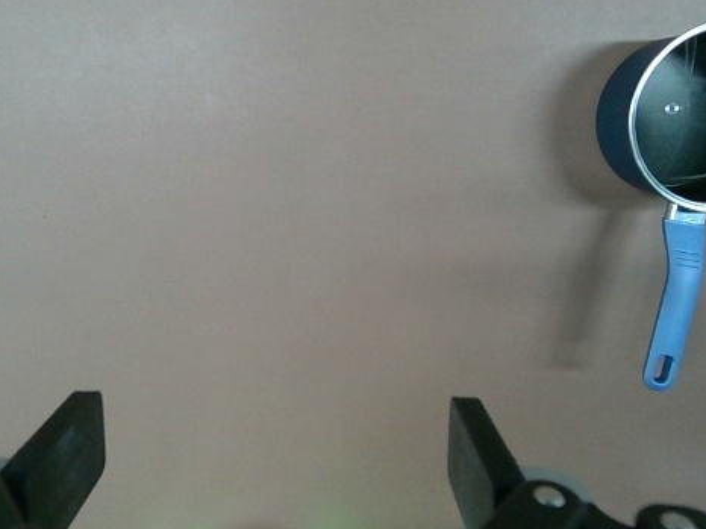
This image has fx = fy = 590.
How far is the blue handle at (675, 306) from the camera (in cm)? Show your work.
Real size ≈ 16.9 cm
Endpoints: (664, 390), (688, 212)
Size in the image = √((688 - 664)² + (390 - 212)²) = 180 px
Depth = focal length · real size / size in the image = 590 · 16.9 / 180 = 55.4 cm
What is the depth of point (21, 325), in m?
0.67
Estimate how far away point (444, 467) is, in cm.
67.6
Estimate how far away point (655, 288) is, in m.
0.63
